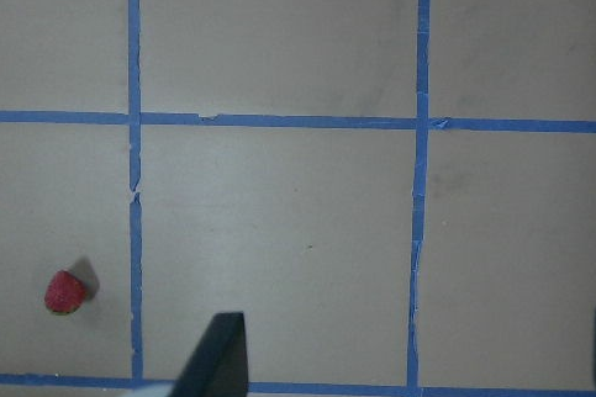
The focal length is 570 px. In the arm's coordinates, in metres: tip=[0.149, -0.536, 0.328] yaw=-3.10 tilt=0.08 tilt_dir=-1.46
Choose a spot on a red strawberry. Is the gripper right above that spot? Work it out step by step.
Red strawberry: at (66, 294)
Going straight down, the gripper lands at: (394, 177)
Error right in the picture ≈ -0.273 m
Error up in the picture ≈ -0.090 m
Picture right, in the arm's axes = (cos(yaw), sin(yaw)) = (cos(-3.10), sin(-3.10)) = (-0.999, -0.042)
Picture up, in the arm's axes = (-sin(yaw), cos(yaw)) = (0.042, -0.999)
Move = error right × picture right + error up × picture up = -0.273 × (-0.999, -0.042) + (-0.090) × (0.042, -0.999) = (0.269, 0.101) m
New position = tip + move = (0.149, -0.536) + (0.269, 0.101) = (0.418, -0.435) m
Distance to move = √(0.269² + 0.101²) = 0.287 m
Lined up (within 0.02 m)? 0.287 ≥ 0.02, so no
